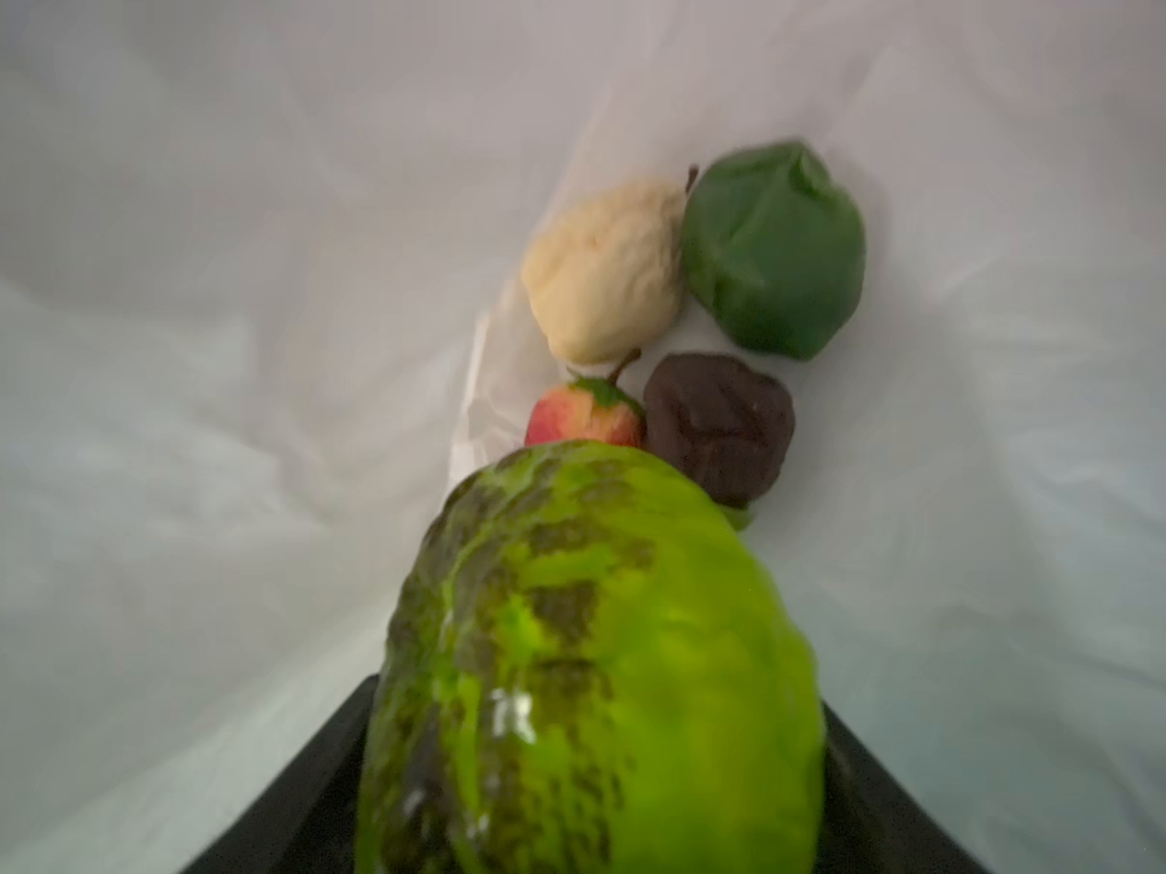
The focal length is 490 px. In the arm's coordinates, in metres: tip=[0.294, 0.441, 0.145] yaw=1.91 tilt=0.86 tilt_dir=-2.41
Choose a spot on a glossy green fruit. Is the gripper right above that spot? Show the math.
Glossy green fruit: at (594, 666)
Spot straight below the gripper: (586, 709)
Error right in the image ≈ 0.016 m
Error up in the image ≈ 0.011 m
Image right, in the arm's axes = (cos(yaw), sin(yaw)) = (cos(1.91), sin(1.91)) = (-0.333, 0.943)
Image up, in the arm's axes = (-sin(yaw), cos(yaw)) = (-0.943, -0.333)
Move = error right × image right + error up × image up = 0.016 × (-0.333, 0.943) + 0.011 × (-0.943, -0.333) = (-0.016, 0.011) m
New position = tip + move = (0.294, 0.441) + (-0.016, 0.011) = (0.278, 0.452) m
Distance to move = √((-0.016)² + 0.011²) = 0.019 m
Lined up (within 0.02 m)? 0.019 < 0.02, so yes
